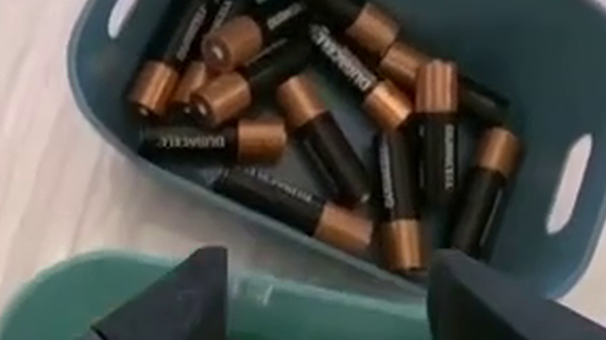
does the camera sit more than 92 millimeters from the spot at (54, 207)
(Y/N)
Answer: Y
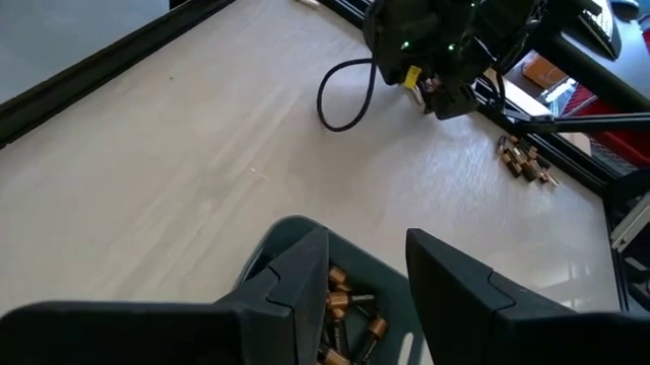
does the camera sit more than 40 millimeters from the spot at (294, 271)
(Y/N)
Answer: Y
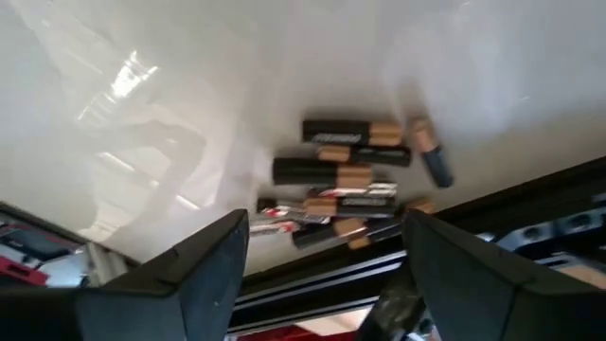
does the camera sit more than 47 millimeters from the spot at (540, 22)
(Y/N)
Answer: Y
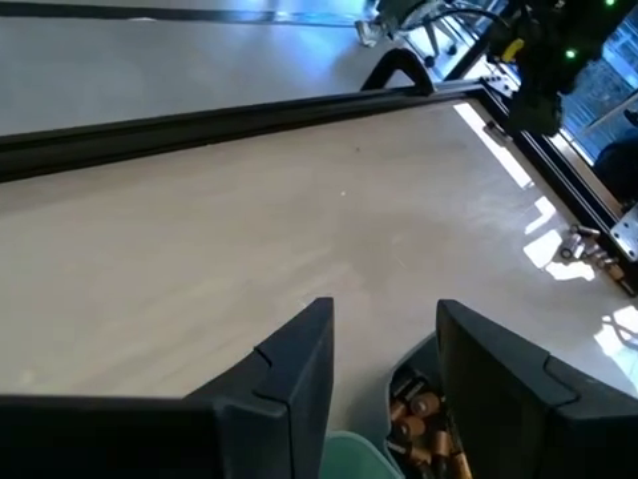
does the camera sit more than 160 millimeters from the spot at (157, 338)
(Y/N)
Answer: Y
